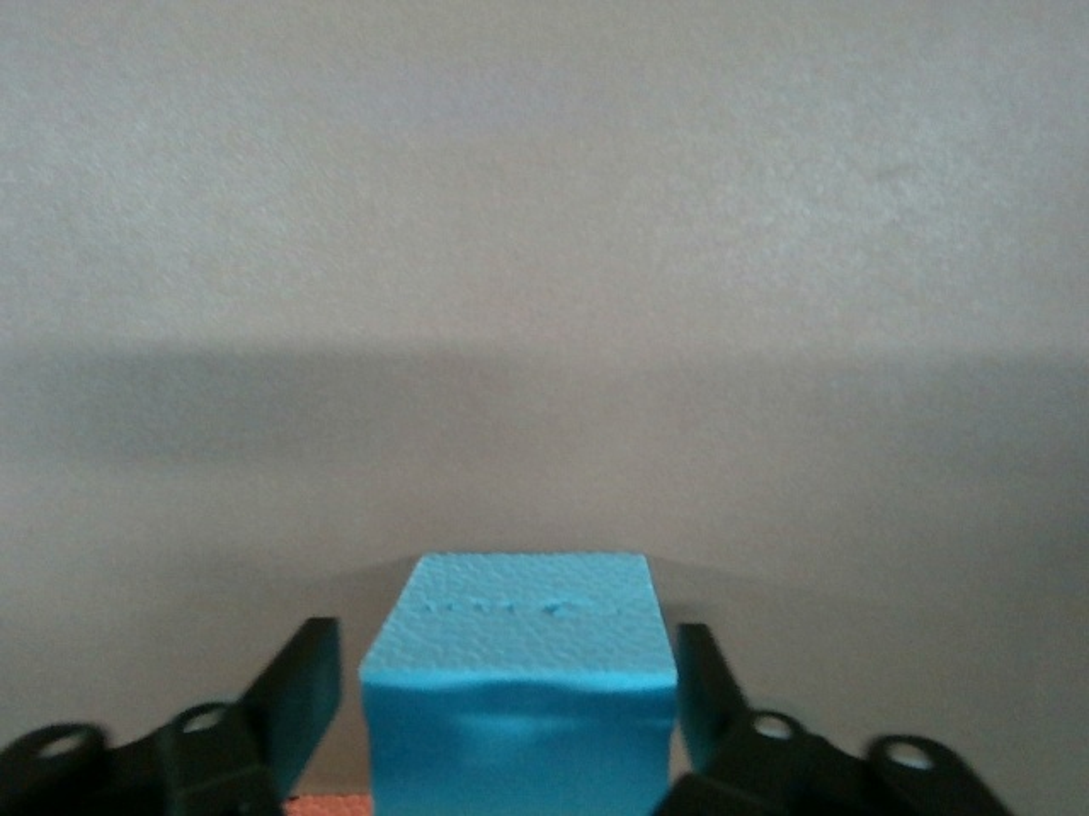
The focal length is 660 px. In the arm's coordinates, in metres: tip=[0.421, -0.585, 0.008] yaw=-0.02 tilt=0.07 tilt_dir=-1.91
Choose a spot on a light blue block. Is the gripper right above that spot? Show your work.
Light blue block: at (519, 697)
Spot straight below the gripper: (508, 664)
Gap right in the image ≈ 0.006 m
Gap up in the image ≈ 0.015 m (as if seen from straight overhead; perspective puts the point's pixel below the landing spot)
Image right, in the arm's axes = (cos(yaw), sin(yaw)) = (cos(-0.02), sin(-0.02)) = (1.000, -0.020)
Image up, in the arm's axes = (-sin(yaw), cos(yaw)) = (0.020, 1.000)
Move = gap right × image right + gap up × image up = 0.006 × (1.000, -0.020) + 0.015 × (0.020, 1.000) = (0.006, 0.015) m
Target = tip + move = (0.421, -0.585) + (0.006, 0.015) = (0.427, -0.570) m
Length of the move = √(0.006² + 0.015²) = 0.016 m
Lined up (within 0.02 m)? 0.016 < 0.02, so yes
